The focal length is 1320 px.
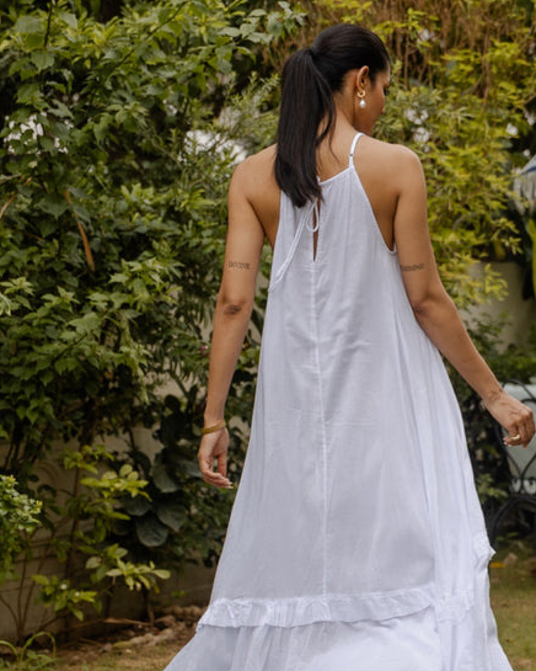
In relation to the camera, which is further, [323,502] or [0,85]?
[0,85]

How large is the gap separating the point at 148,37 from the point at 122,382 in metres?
1.62

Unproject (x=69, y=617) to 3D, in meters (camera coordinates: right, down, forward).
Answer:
(-0.97, 1.38, 6.47)

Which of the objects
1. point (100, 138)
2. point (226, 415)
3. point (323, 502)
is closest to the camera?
point (323, 502)

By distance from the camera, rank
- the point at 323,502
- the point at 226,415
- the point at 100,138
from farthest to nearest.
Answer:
1. the point at 226,415
2. the point at 100,138
3. the point at 323,502

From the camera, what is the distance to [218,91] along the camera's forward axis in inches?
290

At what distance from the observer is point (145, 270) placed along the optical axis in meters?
5.49

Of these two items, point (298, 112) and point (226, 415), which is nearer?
point (298, 112)

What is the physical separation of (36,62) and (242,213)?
7.13 ft

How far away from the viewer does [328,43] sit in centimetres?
345

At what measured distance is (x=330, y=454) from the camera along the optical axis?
3.36 meters

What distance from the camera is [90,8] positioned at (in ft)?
21.1

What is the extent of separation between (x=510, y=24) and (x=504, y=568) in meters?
3.26

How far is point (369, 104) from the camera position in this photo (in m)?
3.49

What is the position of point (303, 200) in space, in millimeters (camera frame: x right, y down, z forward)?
(91, -350, 3400)

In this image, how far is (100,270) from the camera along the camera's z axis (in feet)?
19.3

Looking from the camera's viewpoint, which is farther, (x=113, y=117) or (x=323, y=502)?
(x=113, y=117)

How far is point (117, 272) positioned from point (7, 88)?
1.07 meters

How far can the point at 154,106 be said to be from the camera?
6.13 m

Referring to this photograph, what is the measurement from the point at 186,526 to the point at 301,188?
329 cm

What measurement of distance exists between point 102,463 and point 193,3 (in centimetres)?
239

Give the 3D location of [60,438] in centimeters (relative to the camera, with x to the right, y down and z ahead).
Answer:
(-97, 48, 617)

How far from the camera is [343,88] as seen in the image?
11.3 ft
